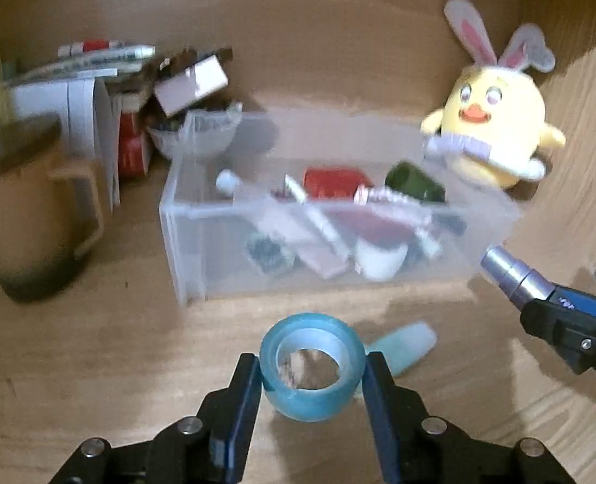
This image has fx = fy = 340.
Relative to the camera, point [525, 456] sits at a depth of 5.4 centimeters.
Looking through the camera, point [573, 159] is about 33.5 centimeters away.
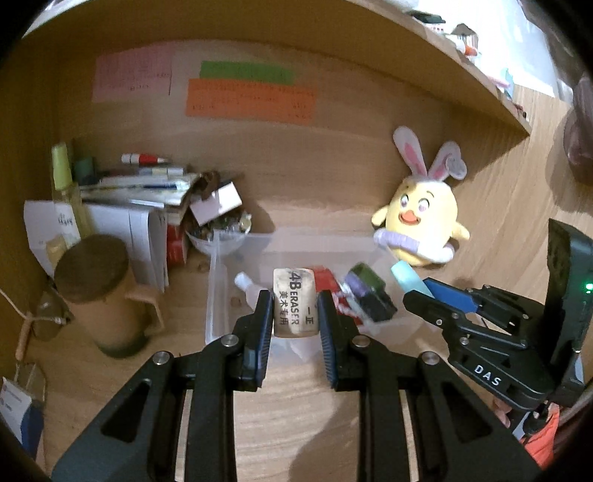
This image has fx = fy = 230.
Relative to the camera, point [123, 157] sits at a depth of 27.9 centimeters.
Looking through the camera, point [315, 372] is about 23.5 centimeters away.
